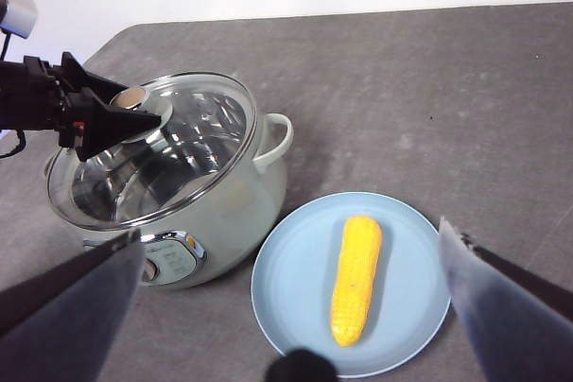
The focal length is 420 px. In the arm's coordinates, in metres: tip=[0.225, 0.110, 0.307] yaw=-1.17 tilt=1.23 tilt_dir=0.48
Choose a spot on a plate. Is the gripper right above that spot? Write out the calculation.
Plate: pixel (287, 283)
Where the gripper would land: below the picture
Offset right in the picture ≈ -0.068 m
Offset up in the picture ≈ 0.166 m
Picture right, in the arm's axes = (cos(yaw), sin(yaw)) = (cos(-1.17), sin(-1.17)) = (0.390, -0.921)
Picture up, in the arm's axes = (-sin(yaw), cos(yaw)) = (0.921, 0.390)
Move = offset right · picture right + offset up · picture up = -0.068 · (0.390, -0.921) + 0.166 · (0.921, 0.390) = (0.126, 0.127) m
Goal = tip + move = (0.225, 0.110) + (0.126, 0.127) = (0.351, 0.237) m
Length of the move = √(0.126² + 0.127²) = 0.179 m
Lined up (within 0.02 m)? 0.179 ≥ 0.02, so no
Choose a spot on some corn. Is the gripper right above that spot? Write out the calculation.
Corn: pixel (355, 277)
Where the gripper would land: below the picture
Offset right in the picture ≈ 0.005 m
Offset up in the picture ≈ 0.143 m
Picture right, in the arm's axes = (cos(yaw), sin(yaw)) = (cos(-1.17), sin(-1.17)) = (0.390, -0.921)
Picture up, in the arm's axes = (-sin(yaw), cos(yaw)) = (0.921, 0.390)
Move = offset right · picture right + offset up · picture up = 0.005 · (0.390, -0.921) + 0.143 · (0.921, 0.390) = (0.134, 0.051) m
Goal = tip + move = (0.225, 0.110) + (0.134, 0.051) = (0.359, 0.161) m
Length of the move = √(0.134² + 0.051²) = 0.143 m
Lined up (within 0.02 m)? 0.143 ≥ 0.02, so no
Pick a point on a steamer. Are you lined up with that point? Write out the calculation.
Steamer: pixel (241, 188)
Where the gripper would land: below the picture
Offset right in the picture ≈ -0.093 m
Offset up in the picture ≈ 0.211 m
Picture right, in the arm's axes = (cos(yaw), sin(yaw)) = (cos(-1.17), sin(-1.17)) = (0.390, -0.921)
Picture up, in the arm's axes = (-sin(yaw), cos(yaw)) = (0.921, 0.390)
Move = offset right · picture right + offset up · picture up = -0.093 · (0.390, -0.921) + 0.211 · (0.921, 0.390) = (0.158, 0.168) m
Goal = tip + move = (0.225, 0.110) + (0.158, 0.168) = (0.383, 0.278) m
Length of the move = √(0.158² + 0.168²) = 0.231 m
Lined up (within 0.02 m)? 0.231 ≥ 0.02, so no
